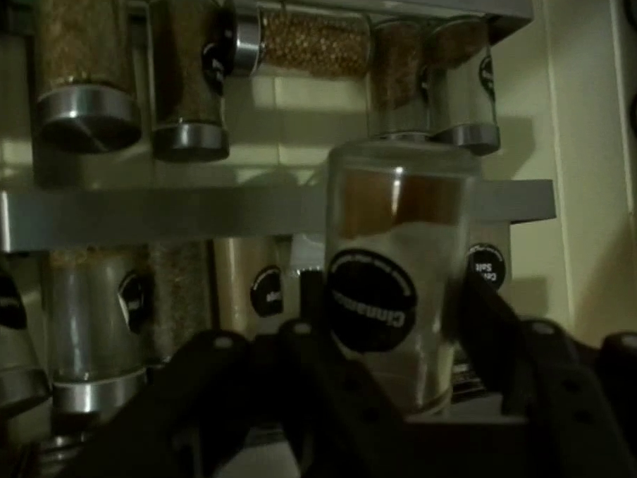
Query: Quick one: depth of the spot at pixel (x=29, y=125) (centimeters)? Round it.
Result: 29 centimeters
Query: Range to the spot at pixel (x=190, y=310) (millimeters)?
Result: 277 millimeters
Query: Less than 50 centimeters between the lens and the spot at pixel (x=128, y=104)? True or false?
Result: true
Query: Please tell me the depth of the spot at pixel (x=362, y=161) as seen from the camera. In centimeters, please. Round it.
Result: 14 centimeters
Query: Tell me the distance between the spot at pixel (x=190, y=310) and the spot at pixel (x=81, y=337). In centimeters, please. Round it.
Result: 6 centimeters
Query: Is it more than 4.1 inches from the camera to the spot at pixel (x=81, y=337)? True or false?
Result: true
